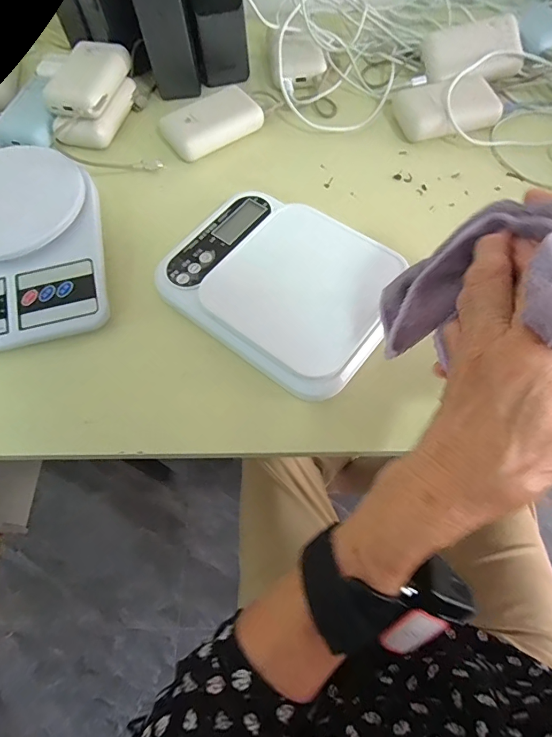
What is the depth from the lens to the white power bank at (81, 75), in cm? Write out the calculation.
Opposite edges: (110, 43), (61, 115)
Real size across the line of sight: about 9.5 cm
Size in the image = sqrt((110 - 61)^2 + (115 - 43)^2) = 87 px
Focal length: about 420 px
Depth = focal length * real size / size in the image = 420 * 9.5 / 87 = 45.9 cm
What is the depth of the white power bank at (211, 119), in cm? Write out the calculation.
Opposite edges: (168, 144), (256, 102)
Real size across the line of sight: about 10.5 cm
Size in the image = sqrt((256 - 168)^2 + (144 - 102)^2) = 98 px
Depth = focal length * real size / size in the image = 420 * 10.5 / 98 = 45.0 cm
